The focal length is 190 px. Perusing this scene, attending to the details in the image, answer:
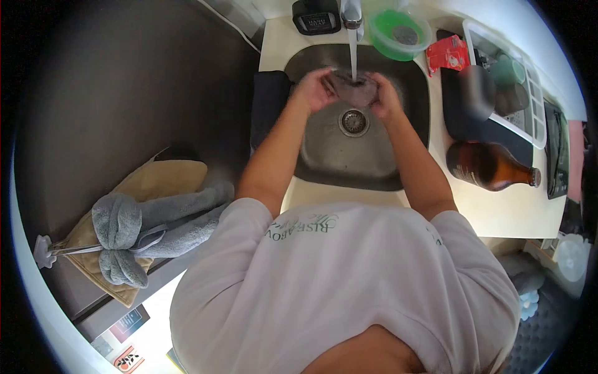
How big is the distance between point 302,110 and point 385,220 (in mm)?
273

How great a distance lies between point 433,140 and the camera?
37.0 centimetres

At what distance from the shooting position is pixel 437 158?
0.375 m

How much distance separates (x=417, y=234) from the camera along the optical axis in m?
0.184

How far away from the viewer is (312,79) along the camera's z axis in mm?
362

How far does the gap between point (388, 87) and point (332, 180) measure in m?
0.313

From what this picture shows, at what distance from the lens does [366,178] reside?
0.545 meters

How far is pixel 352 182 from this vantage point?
549 mm

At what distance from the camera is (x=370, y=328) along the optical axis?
134mm

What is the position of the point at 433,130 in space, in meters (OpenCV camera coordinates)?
(0.310, -0.154, 0.364)

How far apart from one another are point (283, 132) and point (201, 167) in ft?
0.520

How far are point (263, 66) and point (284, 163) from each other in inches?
12.40

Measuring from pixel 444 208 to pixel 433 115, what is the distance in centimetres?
23.4

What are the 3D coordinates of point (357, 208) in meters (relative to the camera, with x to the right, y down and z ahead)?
(0.069, 0.018, 0.241)

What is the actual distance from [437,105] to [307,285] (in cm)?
47.2

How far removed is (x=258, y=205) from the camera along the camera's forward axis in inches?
10.80

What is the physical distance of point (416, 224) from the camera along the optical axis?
7.80 inches

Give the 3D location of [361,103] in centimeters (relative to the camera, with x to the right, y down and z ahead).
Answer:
(13.5, -21.3, 40.1)
